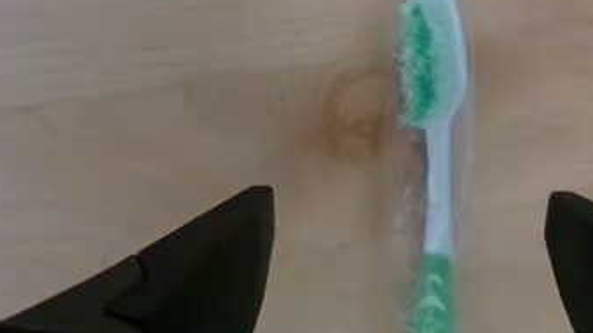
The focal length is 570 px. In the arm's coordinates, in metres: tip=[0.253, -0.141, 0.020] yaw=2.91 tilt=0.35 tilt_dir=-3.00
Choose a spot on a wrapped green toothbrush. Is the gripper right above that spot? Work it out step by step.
Wrapped green toothbrush: pixel (429, 222)
Spot straight below the gripper: (359, 167)
Gap right in the picture ≈ 0.018 m
Gap up in the picture ≈ -0.015 m
Picture right, in the arm's axes = (cos(yaw), sin(yaw)) = (cos(2.91), sin(2.91)) = (-0.973, 0.230)
Picture up, in the arm's axes = (-sin(yaw), cos(yaw)) = (-0.230, -0.973)
Move = gap right × picture right + gap up × picture up = 0.018 × (-0.973, 0.230) + (-0.015) × (-0.230, -0.973) = (-0.014, 0.019) m
New position = tip + move = (0.253, -0.141) + (-0.014, 0.019) = (0.239, -0.122) m
Distance to move = √((-0.014)² + 0.019²) = 0.024 m
Lined up (within 0.02 m)? 0.024 ≥ 0.02, so no
